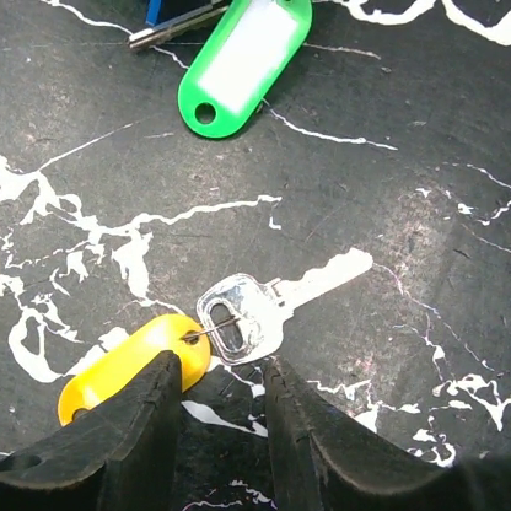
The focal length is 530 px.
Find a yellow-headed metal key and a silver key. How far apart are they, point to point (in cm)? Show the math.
Yellow-headed metal key: at (165, 334), depth ≈ 14.9 cm
Silver key: at (259, 304), depth ≈ 15.6 cm
Gap across the image ≈ 2.8 cm
Depth gap = 15.6 - 14.9 = 0.7 cm
Total distance = sqrt(gap across the image^2 + depth gap^2) = sqrt(2.8^2 + 0.7^2) = 2.9 cm
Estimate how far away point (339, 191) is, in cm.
16.0
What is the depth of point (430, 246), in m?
0.159
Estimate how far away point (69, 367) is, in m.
0.155
